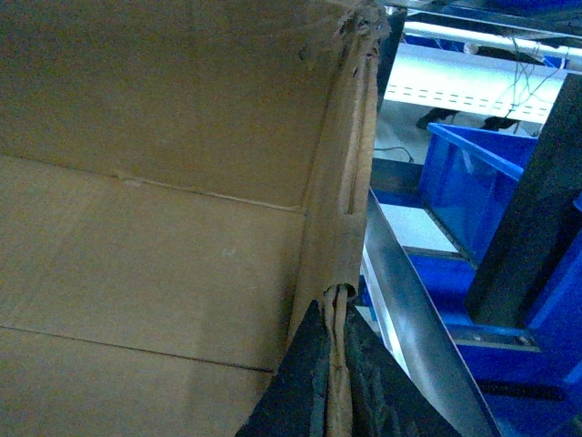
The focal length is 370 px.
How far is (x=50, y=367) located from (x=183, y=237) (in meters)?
0.123

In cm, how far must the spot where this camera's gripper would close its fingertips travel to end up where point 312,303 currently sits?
1.3

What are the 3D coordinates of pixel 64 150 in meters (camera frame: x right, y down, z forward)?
(-0.198, -0.064, 0.308)

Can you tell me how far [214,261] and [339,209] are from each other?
0.203m

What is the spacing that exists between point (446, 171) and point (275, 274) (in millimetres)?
572

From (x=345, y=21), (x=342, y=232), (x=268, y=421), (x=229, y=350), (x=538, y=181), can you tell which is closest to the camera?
(x=268, y=421)

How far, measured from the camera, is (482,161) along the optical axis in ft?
1.950

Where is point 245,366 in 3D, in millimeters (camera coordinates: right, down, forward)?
(-35, 94, 242)

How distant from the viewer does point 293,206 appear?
0.318m

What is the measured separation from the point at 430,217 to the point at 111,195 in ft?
2.196

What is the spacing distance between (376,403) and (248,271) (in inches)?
8.94

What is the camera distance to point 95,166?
318 mm

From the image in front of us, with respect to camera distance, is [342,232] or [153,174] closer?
[342,232]

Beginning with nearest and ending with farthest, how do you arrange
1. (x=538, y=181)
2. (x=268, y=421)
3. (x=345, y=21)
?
(x=268, y=421)
(x=345, y=21)
(x=538, y=181)

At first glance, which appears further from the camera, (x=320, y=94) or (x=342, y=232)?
(x=320, y=94)

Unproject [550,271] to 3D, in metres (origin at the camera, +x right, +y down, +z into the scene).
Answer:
(0.277, 0.050, 0.396)

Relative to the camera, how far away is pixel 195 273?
281 millimetres

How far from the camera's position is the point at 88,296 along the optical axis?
0.261 meters

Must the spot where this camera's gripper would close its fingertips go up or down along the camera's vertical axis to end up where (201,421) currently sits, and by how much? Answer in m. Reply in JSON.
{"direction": "down", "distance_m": 0.095}

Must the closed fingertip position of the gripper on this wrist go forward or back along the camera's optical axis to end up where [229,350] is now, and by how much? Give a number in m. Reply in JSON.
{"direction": "forward", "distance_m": 0.146}

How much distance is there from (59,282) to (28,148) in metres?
0.132

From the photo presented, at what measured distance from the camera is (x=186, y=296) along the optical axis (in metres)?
0.269

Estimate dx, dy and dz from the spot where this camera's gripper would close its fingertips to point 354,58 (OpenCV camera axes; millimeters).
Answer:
(18, -101, 69)

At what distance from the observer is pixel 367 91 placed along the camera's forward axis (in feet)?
0.475

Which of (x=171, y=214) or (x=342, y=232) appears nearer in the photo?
(x=342, y=232)

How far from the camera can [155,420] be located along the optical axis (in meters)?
0.217

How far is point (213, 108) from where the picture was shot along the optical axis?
0.251 metres
